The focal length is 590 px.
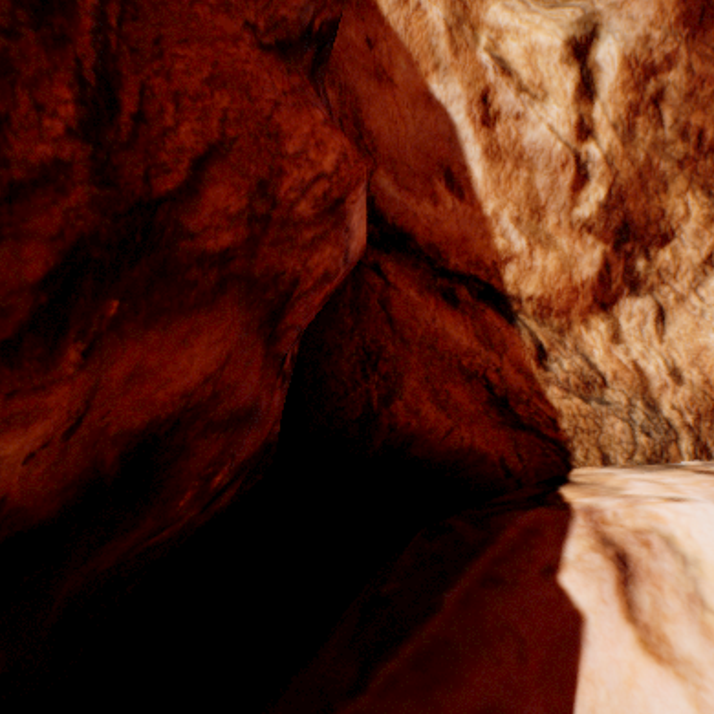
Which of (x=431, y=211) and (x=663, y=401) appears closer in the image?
(x=431, y=211)

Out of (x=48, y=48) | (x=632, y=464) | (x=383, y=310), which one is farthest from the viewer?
(x=632, y=464)

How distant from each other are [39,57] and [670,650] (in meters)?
5.96

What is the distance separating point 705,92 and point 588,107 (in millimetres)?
1882

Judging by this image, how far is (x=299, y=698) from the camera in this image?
4345mm

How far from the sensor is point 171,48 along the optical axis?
3678mm

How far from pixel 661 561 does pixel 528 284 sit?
155 inches

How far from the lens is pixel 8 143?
8.45 feet

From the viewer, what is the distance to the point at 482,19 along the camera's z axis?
819 centimetres

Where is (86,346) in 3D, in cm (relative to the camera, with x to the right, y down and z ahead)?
(-141, -5, 290)

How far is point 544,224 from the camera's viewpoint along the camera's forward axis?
328 inches

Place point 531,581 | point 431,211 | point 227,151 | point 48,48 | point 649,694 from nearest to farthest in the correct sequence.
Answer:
point 48,48, point 227,151, point 649,694, point 531,581, point 431,211

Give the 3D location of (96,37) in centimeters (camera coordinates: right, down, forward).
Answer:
(-143, -172, 317)

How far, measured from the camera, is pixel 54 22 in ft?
9.45

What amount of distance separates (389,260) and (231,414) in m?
3.82

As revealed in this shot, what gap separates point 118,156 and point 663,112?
811 cm

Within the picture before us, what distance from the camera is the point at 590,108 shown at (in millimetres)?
8407

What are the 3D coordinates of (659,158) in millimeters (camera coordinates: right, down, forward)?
(4039, -2651, 8889)

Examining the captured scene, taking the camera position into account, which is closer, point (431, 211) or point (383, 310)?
point (383, 310)

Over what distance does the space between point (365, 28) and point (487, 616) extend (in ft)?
22.3

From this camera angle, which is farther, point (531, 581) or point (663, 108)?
point (663, 108)

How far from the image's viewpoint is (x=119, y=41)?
3399mm

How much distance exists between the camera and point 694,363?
358 inches
